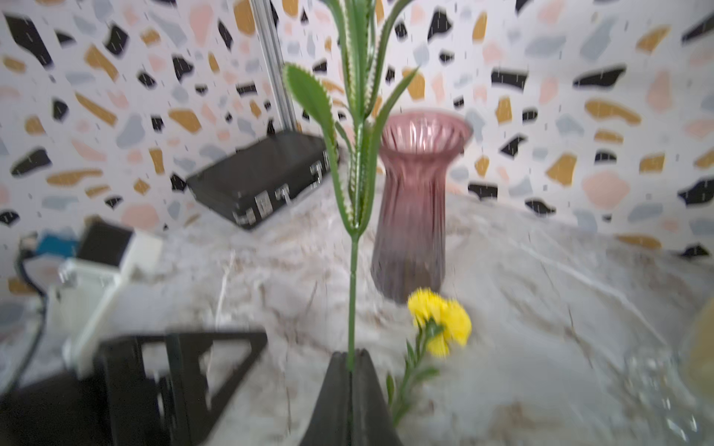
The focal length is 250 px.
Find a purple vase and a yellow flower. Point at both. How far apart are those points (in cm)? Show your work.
Purple vase: at (412, 136), depth ≈ 26.4 cm
Yellow flower: at (427, 305), depth ≈ 28.6 cm
Gap across the image ≈ 17.4 cm
Depth gap = 28.6 - 26.4 = 2.2 cm
Straight-line distance = sqrt(gap across the image^2 + depth gap^2) = sqrt(17.4^2 + 2.2^2) = 17.5 cm
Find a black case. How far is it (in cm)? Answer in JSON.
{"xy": [249, 184], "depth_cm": 49.0}
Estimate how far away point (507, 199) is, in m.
0.495
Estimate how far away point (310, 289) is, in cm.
37.7
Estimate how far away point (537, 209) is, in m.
0.473
